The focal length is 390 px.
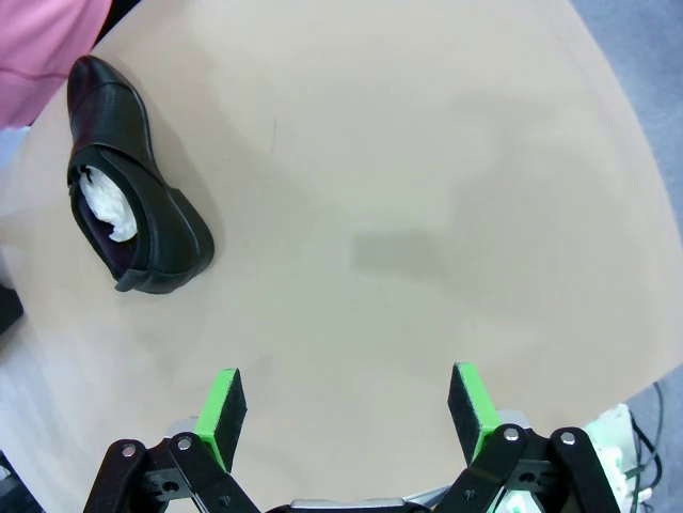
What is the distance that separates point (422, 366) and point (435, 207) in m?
0.134

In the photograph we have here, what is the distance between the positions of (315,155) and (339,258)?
8.6 cm

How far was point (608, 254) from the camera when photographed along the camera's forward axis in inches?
10.70

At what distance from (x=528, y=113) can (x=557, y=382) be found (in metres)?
0.231

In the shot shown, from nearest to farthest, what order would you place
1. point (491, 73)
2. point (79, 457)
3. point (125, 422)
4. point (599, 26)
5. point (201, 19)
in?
point (491, 73)
point (201, 19)
point (125, 422)
point (79, 457)
point (599, 26)

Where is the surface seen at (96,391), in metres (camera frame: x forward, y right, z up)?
(0.415, -0.318, -0.165)

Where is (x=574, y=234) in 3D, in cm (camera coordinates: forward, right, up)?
(27.6, 18.9, 2.4)

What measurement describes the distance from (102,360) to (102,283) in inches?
3.97

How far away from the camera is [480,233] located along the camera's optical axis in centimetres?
29.2

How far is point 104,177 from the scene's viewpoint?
0.268 meters

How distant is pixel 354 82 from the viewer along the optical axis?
28.8cm

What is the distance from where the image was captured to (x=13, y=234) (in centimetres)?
40.2

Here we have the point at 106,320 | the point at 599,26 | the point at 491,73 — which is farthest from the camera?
the point at 599,26

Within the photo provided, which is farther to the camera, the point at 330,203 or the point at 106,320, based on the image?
the point at 106,320

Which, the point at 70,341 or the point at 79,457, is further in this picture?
the point at 79,457

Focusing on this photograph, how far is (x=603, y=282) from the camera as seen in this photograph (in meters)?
0.277

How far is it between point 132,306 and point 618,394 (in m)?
0.502

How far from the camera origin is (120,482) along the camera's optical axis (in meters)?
0.070

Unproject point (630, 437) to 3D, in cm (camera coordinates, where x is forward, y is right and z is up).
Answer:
(40.2, 41.0, -24.6)

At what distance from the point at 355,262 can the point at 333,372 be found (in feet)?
0.337

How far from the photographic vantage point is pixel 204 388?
1.223ft

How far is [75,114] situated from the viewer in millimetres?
297

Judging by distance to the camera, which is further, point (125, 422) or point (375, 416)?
point (125, 422)
